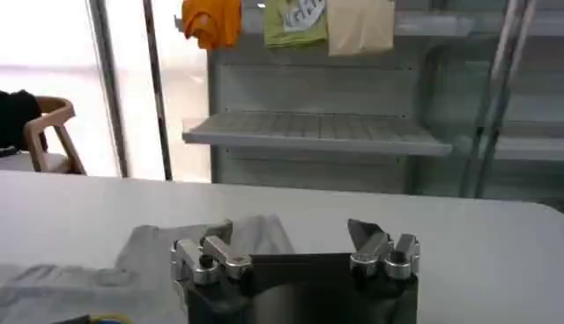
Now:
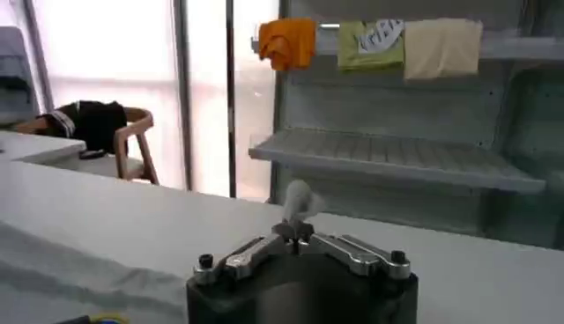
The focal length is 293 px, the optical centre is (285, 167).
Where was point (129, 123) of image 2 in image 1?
[43, 114]
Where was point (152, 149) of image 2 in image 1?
[75, 141]
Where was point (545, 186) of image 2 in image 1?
[453, 149]
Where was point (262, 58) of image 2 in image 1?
[187, 36]
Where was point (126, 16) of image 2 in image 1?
out of view
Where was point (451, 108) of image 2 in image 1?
[376, 84]
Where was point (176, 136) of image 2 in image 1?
[104, 126]
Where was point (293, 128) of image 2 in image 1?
[227, 110]
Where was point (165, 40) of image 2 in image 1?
[78, 19]
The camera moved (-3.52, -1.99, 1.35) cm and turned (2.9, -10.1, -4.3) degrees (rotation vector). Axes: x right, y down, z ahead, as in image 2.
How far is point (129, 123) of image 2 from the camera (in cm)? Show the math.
Match in image 1: (43, 114)
Lens distortion: small
With the camera's turn undone = (43, 114) rotated by (-2.9, 10.1, 4.3) degrees = (124, 120)
Shift in x = 124 - 129 = -5 px, too small to triangulate
Depth by eye ≈ 180.6 cm
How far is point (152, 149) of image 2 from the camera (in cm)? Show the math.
Match in image 1: (75, 141)
Lens distortion: small
With the camera's turn undone = (75, 141) rotated by (-2.9, 10.1, 4.3) degrees = (147, 145)
Shift in x = 147 - 152 = -5 px, too small to triangulate
Depth by eye ≈ 201.4 cm
